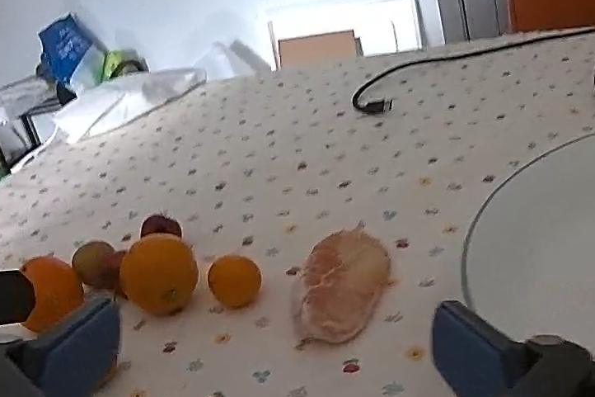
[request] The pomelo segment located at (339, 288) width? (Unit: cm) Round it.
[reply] 4
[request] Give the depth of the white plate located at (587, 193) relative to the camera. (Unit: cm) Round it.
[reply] 25
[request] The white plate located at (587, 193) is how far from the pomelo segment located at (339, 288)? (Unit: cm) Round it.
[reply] 12
